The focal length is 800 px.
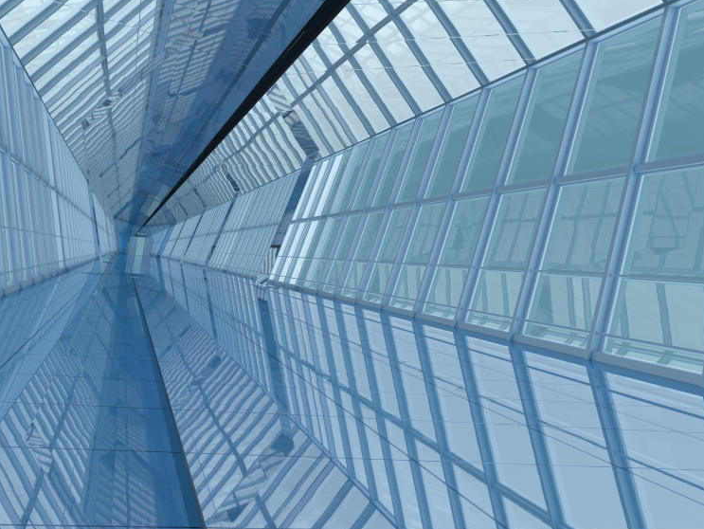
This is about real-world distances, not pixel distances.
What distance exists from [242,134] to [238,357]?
1309 cm

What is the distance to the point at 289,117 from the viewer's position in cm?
1746

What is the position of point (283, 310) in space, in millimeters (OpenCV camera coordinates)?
(-1146, 715, 14382)

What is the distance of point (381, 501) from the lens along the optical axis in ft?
10.8

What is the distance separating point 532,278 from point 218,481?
9.25 m

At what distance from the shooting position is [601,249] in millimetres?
38818

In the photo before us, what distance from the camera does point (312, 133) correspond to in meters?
21.1

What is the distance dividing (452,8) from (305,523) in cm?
746

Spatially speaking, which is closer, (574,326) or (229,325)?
(229,325)

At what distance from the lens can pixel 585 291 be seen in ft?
124

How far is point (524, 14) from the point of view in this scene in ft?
33.0

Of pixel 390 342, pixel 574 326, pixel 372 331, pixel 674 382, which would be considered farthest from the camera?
pixel 574 326

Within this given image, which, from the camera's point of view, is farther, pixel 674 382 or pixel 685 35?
pixel 685 35

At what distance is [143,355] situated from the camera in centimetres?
681

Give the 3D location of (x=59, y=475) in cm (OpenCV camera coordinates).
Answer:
(-104, 71, 322)

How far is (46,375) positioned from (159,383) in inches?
27.0

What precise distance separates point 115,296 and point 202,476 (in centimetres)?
1138

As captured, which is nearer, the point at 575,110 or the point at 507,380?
the point at 507,380

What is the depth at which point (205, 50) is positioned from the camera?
11976mm

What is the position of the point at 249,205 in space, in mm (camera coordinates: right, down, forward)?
(-5530, -3083, 44647)

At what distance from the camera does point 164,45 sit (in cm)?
1229

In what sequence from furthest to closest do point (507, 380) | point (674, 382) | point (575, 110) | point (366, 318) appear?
point (366, 318) > point (575, 110) > point (674, 382) > point (507, 380)

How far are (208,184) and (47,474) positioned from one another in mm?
34683
